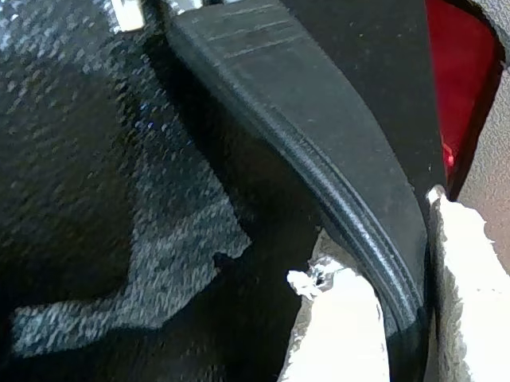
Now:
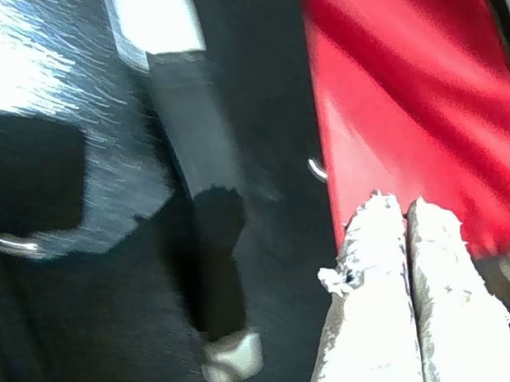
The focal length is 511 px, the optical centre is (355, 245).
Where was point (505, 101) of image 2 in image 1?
hidden
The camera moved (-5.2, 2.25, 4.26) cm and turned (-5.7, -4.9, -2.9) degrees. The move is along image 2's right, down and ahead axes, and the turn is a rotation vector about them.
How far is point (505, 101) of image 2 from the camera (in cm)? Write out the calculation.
Match in image 1: hidden, so can't triangulate
Depth by eye ≈ 34.5 cm
